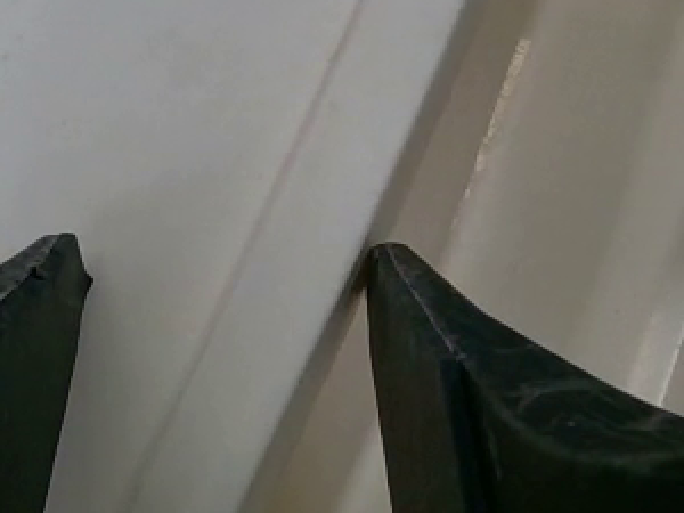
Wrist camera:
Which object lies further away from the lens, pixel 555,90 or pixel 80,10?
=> pixel 555,90
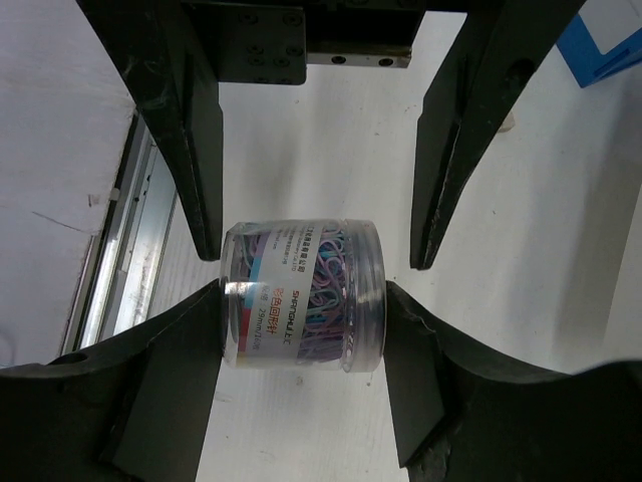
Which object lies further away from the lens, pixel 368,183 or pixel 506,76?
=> pixel 368,183
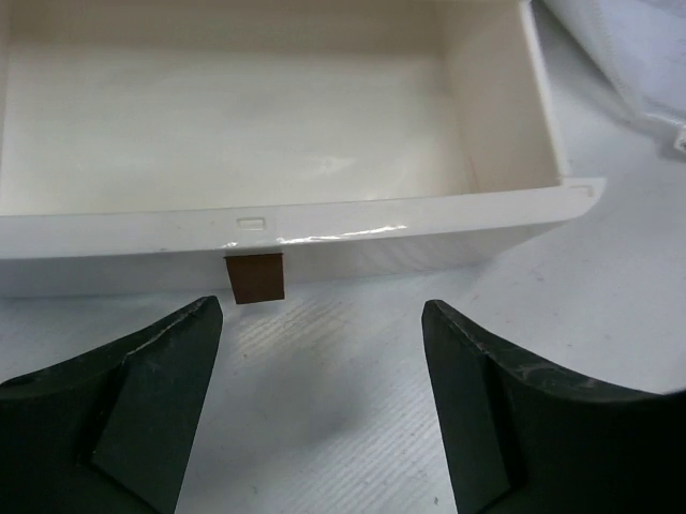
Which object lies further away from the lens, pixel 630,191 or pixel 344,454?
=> pixel 630,191
